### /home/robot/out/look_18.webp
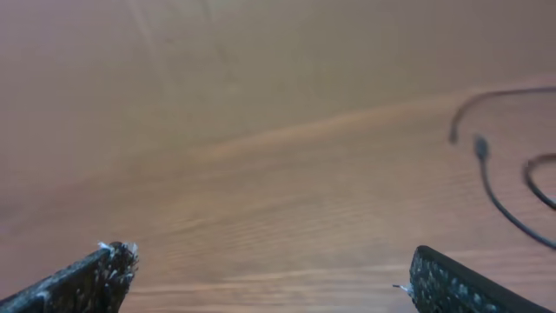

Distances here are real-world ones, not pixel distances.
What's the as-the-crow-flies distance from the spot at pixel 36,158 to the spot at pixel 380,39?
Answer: Roughly 34.5 inches.
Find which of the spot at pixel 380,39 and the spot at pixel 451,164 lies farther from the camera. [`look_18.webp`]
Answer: My answer is the spot at pixel 380,39.
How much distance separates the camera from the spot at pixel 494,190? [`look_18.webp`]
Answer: Roughly 12.1 inches from the viewpoint.
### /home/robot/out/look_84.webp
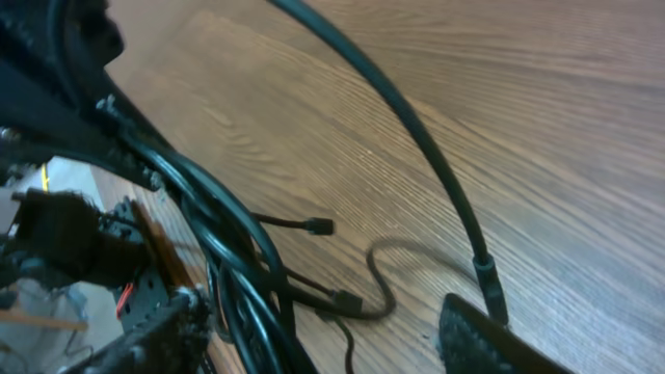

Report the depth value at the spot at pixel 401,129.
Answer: About 15.3 inches from the camera.
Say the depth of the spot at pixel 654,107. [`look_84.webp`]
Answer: The camera is 11.1 inches from the spot at pixel 654,107.
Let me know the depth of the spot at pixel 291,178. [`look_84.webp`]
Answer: Maybe 16.8 inches.
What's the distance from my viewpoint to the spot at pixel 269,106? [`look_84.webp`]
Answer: Somewhere near 20.5 inches.
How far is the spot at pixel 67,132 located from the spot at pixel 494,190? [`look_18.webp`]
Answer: Looks like 33.3 inches.
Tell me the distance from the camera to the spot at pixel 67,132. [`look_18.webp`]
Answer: 27.0 inches, roughly.
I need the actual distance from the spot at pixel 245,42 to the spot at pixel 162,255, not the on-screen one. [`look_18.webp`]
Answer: It comes to 15.8 inches.
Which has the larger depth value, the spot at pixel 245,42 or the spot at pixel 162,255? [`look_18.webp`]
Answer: The more distant is the spot at pixel 245,42.
